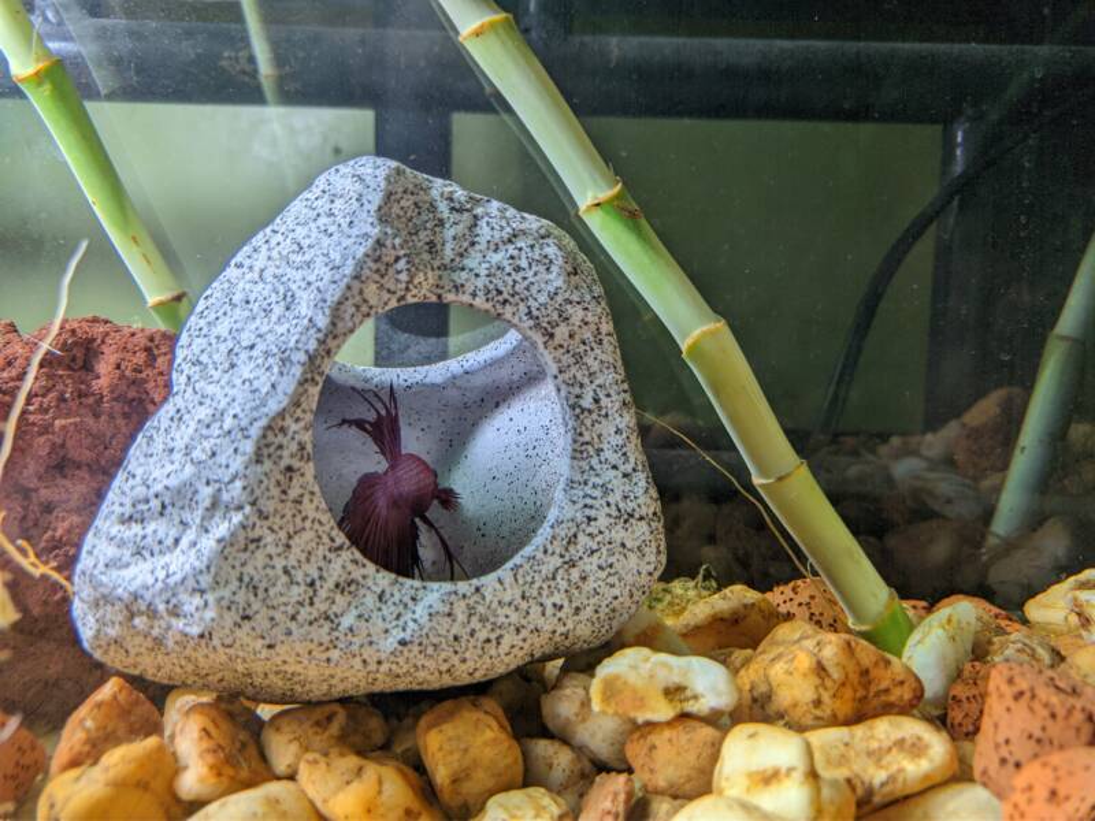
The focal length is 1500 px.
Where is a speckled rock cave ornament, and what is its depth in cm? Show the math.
Location: (284, 478)
Edge pixels: (95, 654), (604, 305)
Size in pixels = √((604 - 95)² + (654 - 305)²) = 617 px
Actual size ≈ 10.9 cm
Depth = focal length × actual size / size in pixels = 1500 × 10.9 / 617 = 26.5 cm
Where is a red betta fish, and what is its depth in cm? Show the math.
Location: (394, 497)
Edge pixels: (374, 390), (408, 578)
Size in pixels = √((408 - 374)² + (578 - 390)²) = 191 px
Actual size ≈ 3.8 cm
Depth = focal length × actual size / size in pixels = 1500 × 3.8 / 191 = 29.8 cm
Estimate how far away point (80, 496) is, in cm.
31.0
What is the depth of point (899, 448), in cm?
40.9
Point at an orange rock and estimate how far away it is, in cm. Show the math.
Location: (104, 725)
Edge pixels: (49, 762), (145, 698)
Size in pixels = √((145 - 49)² + (762 - 698)²) = 115 px
Actual size ≈ 2.1 cm
Depth = focal length × actual size / size in pixels = 1500 × 2.1 / 115 = 27.4 cm
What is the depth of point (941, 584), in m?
0.403
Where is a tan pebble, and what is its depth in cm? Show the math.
Location: (821, 680)
Edge pixels: (738, 678), (920, 683)
Size in pixels = √((920 - 738)² + (683 - 678)²) = 182 px
Actual size ≈ 3.3 cm
Depth = focal length × actual size / size in pixels = 1500 × 3.3 / 182 = 27.2 cm
